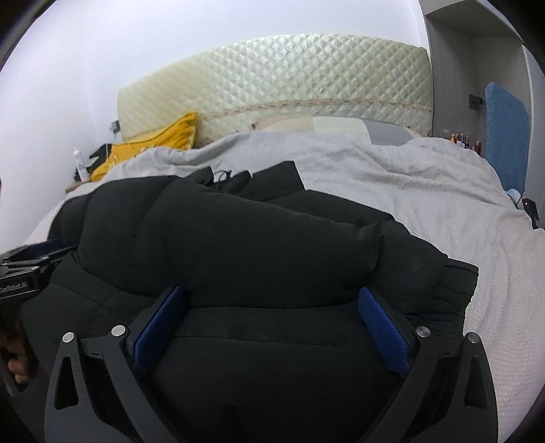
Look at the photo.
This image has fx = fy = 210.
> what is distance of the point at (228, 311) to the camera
10.6 centimetres
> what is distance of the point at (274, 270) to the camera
10.7 centimetres
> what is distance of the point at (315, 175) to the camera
38.3 centimetres
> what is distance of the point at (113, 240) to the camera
11.0 centimetres
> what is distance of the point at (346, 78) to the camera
66.3 centimetres
